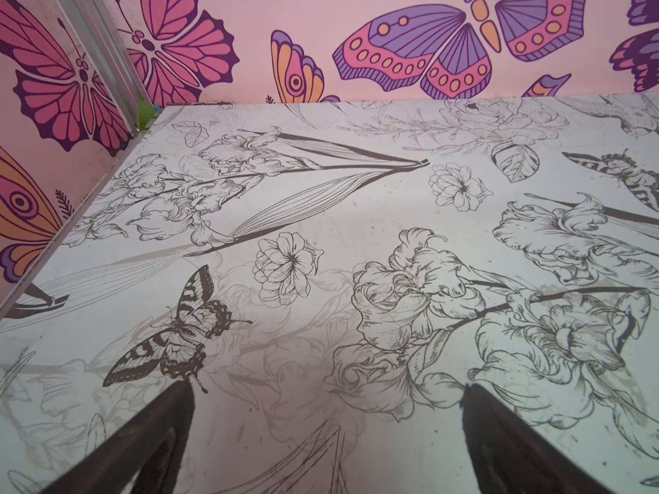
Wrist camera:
The range from the camera to pixel (522,219) is 239 millimetres.
The real-world distance between pixel (147,15) and pixel (643,436) is approximately 565 millimetres.
Compared with pixel (588,450), pixel (147,15) is farther from the lens by 193 millimetres.
Looking through the camera, pixel (643,436) is about 148 millimetres away.
In this photo, of pixel (440,295) and pixel (266,46), the more distant one is pixel (266,46).
Looking through the camera, pixel (126,330) is about 189 millimetres away.
distance from pixel (588,450) to pixel (126,330) is roughly 278 millimetres
